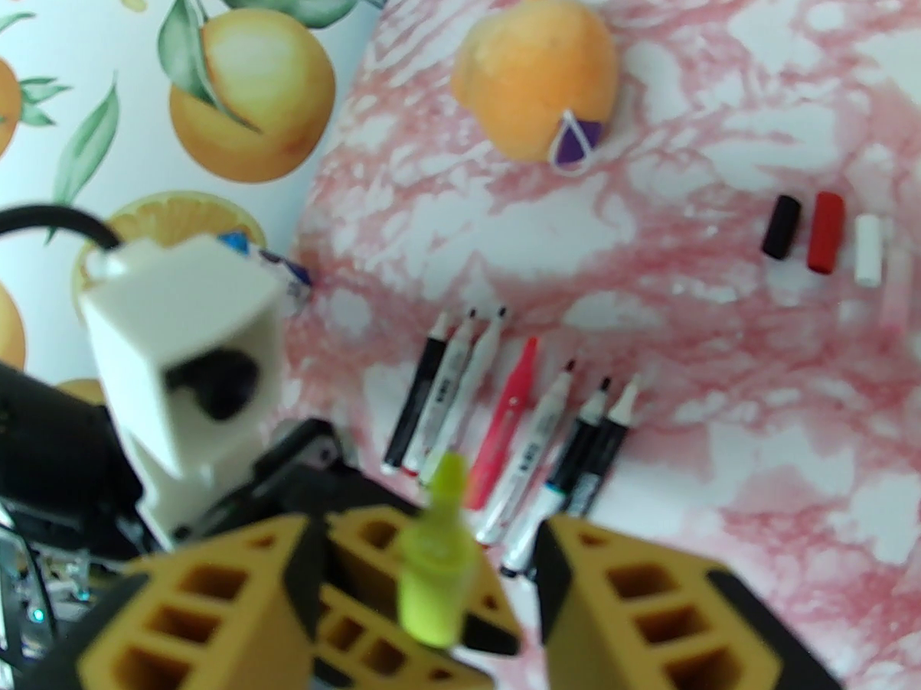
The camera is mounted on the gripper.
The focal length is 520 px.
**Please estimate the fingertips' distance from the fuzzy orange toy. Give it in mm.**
The Euclidean distance from the gripper fingertips to the fuzzy orange toy is 252 millimeters.

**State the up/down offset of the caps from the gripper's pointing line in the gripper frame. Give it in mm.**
For the arm to point straight at the caps, its up/down shift in the gripper's own frame is 28 millimeters up.

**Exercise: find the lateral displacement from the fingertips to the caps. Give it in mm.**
Lining my fingers up with the caps takes a sideways move of 182 millimeters to the right.

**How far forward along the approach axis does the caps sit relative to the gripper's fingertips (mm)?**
Moving straight along its axis, the tool tip reaches the level of the caps after 115 millimeters.

